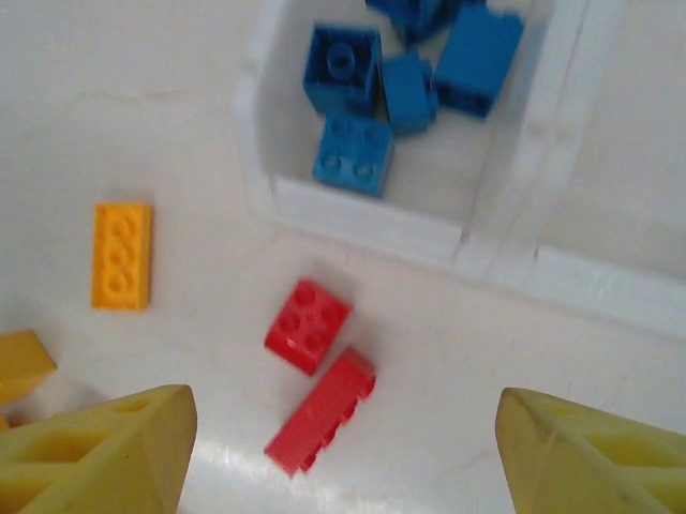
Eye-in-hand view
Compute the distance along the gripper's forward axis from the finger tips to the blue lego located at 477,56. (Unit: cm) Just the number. 14.9
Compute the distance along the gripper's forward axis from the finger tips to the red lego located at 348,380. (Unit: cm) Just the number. 8.6
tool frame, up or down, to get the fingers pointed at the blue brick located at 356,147 up
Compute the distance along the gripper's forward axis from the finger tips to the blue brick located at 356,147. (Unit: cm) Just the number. 13.0
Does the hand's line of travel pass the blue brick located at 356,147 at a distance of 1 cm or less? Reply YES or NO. NO
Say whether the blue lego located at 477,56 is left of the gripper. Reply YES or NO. NO
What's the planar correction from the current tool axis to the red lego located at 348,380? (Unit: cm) 0.2 to the right; 7.2 down
